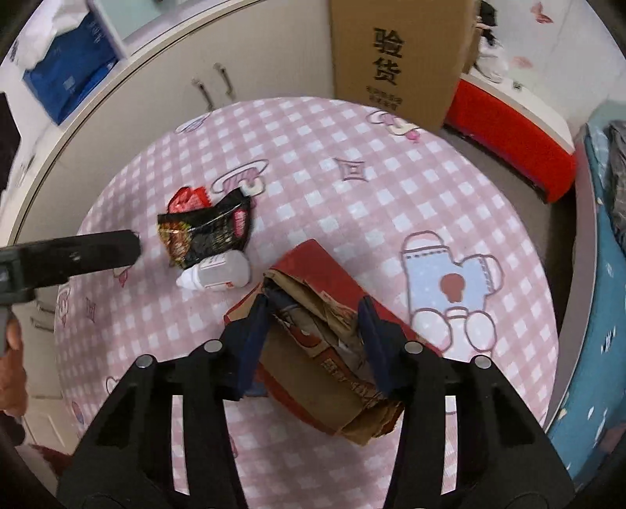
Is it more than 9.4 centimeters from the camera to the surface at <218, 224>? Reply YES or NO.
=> YES
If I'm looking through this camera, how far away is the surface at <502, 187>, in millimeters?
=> Around 936 millimeters.
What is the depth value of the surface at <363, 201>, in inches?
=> The surface at <363, 201> sits about 7.0 inches away.
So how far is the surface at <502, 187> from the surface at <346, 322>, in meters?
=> The distance is about 1.293 meters.
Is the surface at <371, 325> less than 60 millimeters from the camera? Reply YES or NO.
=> NO
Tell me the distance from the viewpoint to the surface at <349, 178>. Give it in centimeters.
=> The camera is 18.6 centimeters from the surface at <349, 178>.
